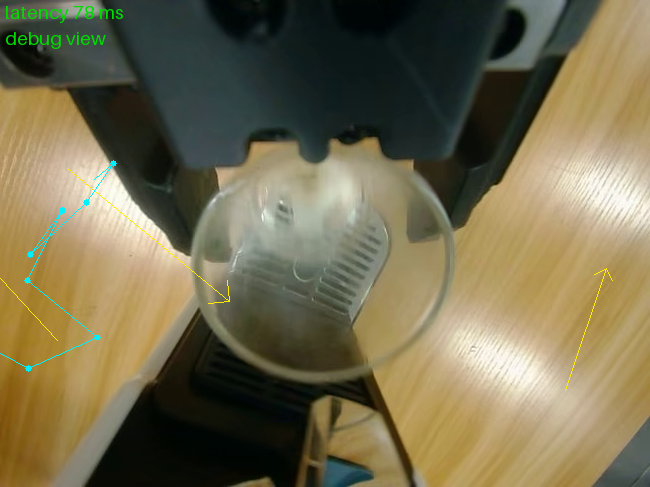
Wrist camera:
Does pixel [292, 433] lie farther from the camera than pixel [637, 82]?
no
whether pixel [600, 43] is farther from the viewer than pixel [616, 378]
no
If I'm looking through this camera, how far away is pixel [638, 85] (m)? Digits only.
0.194
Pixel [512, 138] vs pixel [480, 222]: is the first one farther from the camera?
no
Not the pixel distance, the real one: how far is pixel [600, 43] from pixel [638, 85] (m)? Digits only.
0.042
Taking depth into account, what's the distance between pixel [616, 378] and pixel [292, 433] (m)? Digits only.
0.317
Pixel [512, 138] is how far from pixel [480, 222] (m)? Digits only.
0.152
